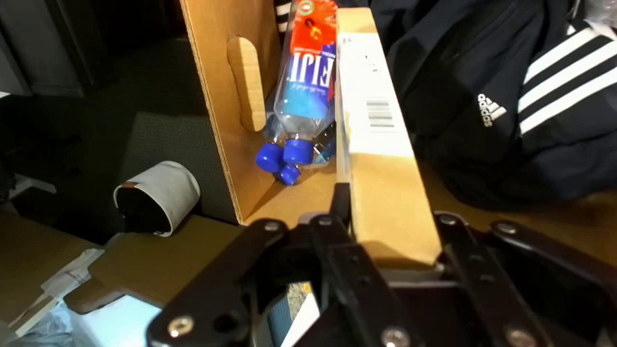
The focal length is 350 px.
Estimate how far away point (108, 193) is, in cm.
262.4
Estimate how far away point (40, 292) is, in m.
2.255
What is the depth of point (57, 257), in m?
2.503
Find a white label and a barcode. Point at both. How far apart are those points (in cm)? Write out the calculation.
White label: at (378, 130), depth ≈ 16.5 cm
Barcode: at (378, 106), depth ≈ 17.6 cm
Offset in the image plane ≈ 1.4 cm
Depth offset = 17.6 - 16.5 = 1.1 cm
Straight-line distance = √(offset in the image plane² + depth offset²) = √(1.4² + 1.1²) = 1.8 cm
